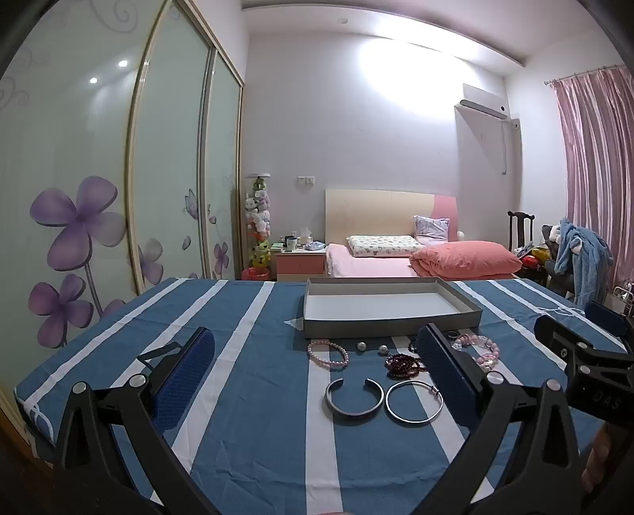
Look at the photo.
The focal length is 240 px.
Range to pixel [359, 248] in centimeters? Tell me briefly.

The scene depth at pixel [359, 248] is 201 cm.

From pixel [288, 130], how far is pixel [359, 248] in centimeters? Tell me briefly.

As the crow flies, pixel [288, 130] to pixel [359, 248] is 139 cm.

Along the viewing direction, how far away is pixel [370, 266] in centimeters? Tell me briefly.

Pixel [370, 266] appears at a camera distance of 175 cm.

What's the camera depth reading for pixel [255, 277] in centimeters? Answer in a sentence.

Relative to the camera, pixel [255, 277] sits at a depth of 212 cm.

Can you see whether pixel [388, 221] or pixel [283, 353] is farther from the camera? Answer in a sentence.

Depth comparison of pixel [388, 221] and pixel [283, 353]: the farther is pixel [388, 221].

